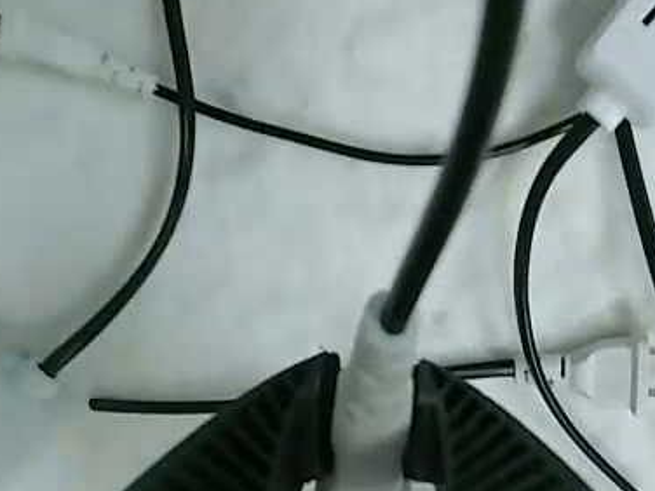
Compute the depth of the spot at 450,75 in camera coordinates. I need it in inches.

8.3 inches

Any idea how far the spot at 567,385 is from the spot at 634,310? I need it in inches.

1.1 inches

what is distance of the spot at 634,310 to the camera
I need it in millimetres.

216 millimetres

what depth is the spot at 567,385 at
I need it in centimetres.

22.1 centimetres

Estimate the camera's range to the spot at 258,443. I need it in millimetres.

111 millimetres

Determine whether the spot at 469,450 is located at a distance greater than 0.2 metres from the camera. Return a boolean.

False

